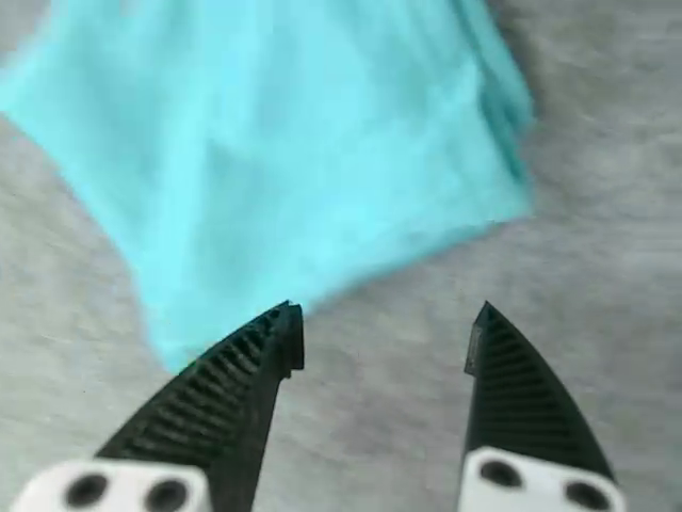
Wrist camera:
Input: Identify whichever of the surface at 635,163 and the surface at 29,200 lies farther from the camera. Answer in a sentence.
Output: For the surface at 635,163 versus the surface at 29,200, the deeper object is the surface at 29,200.
Input: Between the surface at 635,163 and the surface at 111,301, how far is it in metres? Answer in a sentence.
Output: distance from the surface at 111,301 to the surface at 635,163 is roughly 0.267m
Input: Which is nearer in depth, the surface at 221,20 or the surface at 612,67? Answer in a sentence.
Output: Of the surface at 221,20 and the surface at 612,67, the lower depth value goes to the surface at 612,67.
Input: what is distance of the surface at 111,301 to the camera
Answer in metres. Answer in a sentence.
Output: Along the camera's viewing axis, the surface at 111,301 is 0.283m out.
